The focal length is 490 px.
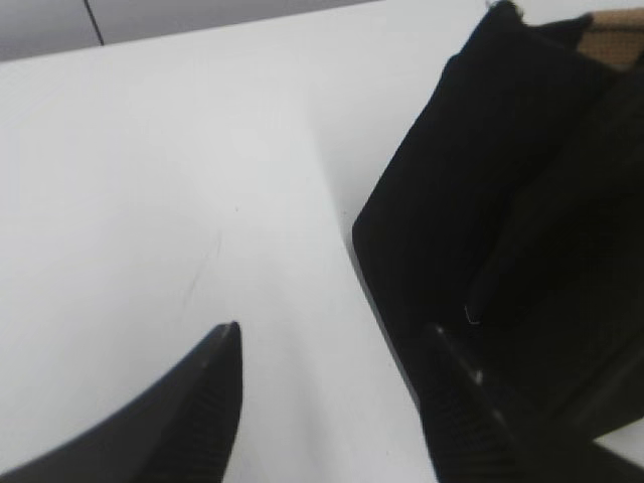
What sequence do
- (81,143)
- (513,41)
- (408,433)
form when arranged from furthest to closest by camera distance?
(81,143)
(408,433)
(513,41)

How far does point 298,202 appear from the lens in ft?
1.117

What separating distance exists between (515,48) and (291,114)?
0.242 metres

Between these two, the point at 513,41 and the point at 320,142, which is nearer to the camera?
the point at 513,41

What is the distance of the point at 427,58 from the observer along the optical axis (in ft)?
1.477

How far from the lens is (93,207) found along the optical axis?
0.317m

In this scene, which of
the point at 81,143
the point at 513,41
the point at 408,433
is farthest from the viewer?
the point at 81,143

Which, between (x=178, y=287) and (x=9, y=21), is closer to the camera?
(x=178, y=287)

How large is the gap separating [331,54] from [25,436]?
0.365m

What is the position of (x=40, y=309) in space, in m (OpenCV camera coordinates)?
(-0.157, 0.045, 0.276)

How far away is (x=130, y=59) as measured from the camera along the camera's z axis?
0.402m

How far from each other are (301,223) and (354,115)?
0.417 ft

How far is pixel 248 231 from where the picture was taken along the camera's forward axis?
31.6 cm

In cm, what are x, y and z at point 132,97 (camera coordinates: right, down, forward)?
(-14.7, -9.9, 37.9)

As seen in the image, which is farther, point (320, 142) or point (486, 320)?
point (320, 142)

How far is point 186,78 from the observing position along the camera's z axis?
39.9 centimetres

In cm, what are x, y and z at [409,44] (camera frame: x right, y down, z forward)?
(7.8, -17.0, 46.2)

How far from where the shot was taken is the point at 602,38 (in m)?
0.183

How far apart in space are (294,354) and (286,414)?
1.24 inches

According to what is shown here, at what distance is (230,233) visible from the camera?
31.3 cm

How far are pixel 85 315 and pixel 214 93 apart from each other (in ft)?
0.661

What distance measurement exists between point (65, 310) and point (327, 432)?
0.517 ft

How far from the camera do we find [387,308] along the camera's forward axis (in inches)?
11.47
